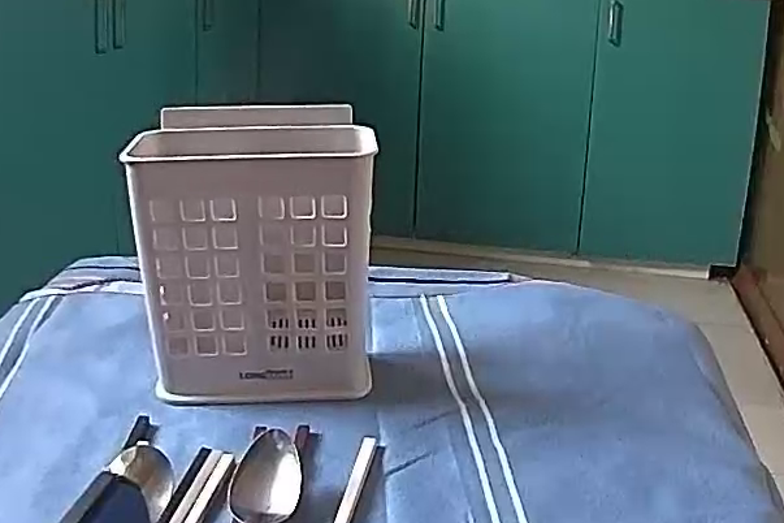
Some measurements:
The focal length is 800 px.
Q1. Estimate how far from the lens the white chopstick at pixel (365, 457) is. Use inches. Format: JSON
A1. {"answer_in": 16.9}

Q2. Can the hand, opened 10 inches, get around the white utensil basket at pixel (250, 221)? Format: JSON
A2. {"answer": true}

